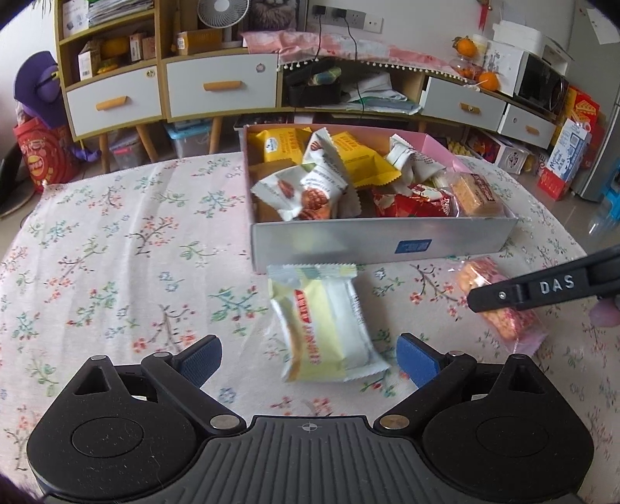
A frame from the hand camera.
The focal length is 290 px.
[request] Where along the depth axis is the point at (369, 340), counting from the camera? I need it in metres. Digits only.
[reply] 0.168
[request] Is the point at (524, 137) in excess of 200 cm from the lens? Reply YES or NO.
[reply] NO
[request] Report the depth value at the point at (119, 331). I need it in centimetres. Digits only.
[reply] 17.1
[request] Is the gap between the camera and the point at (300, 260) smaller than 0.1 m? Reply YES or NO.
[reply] NO
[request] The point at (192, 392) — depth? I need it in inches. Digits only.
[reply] 2.8
